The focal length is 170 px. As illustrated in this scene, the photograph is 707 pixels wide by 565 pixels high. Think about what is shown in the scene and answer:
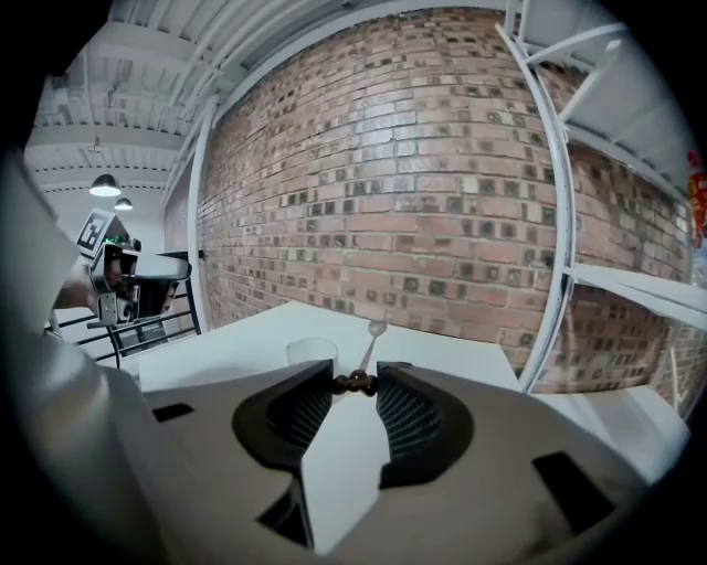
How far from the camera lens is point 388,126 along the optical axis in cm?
44.1

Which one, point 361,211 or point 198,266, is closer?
point 361,211

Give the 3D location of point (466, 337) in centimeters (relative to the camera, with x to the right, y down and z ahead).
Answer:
(35.0, 17.9, 44.0)

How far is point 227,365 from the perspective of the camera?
300 millimetres

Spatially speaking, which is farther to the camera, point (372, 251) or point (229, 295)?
point (229, 295)

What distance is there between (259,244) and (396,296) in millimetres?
759

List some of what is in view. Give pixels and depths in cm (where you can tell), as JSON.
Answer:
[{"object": "spoon", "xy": [367, 352]}, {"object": "cup", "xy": [310, 352], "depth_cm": 29.0}]

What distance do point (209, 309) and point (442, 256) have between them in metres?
2.117

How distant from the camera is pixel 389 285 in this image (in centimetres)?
53.4

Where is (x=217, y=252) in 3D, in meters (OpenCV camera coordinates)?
(-1.125, -0.223, 1.144)

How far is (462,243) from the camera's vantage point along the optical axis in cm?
41.4

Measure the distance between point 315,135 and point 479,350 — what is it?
0.986 meters

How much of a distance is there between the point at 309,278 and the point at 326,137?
595 millimetres

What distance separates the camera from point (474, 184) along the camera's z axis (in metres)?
0.369

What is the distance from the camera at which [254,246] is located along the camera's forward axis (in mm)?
853

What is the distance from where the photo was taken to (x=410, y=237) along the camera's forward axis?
1.574 ft

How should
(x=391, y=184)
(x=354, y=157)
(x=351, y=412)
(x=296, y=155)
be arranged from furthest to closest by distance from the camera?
(x=296, y=155)
(x=354, y=157)
(x=391, y=184)
(x=351, y=412)

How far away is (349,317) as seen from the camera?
1.995ft
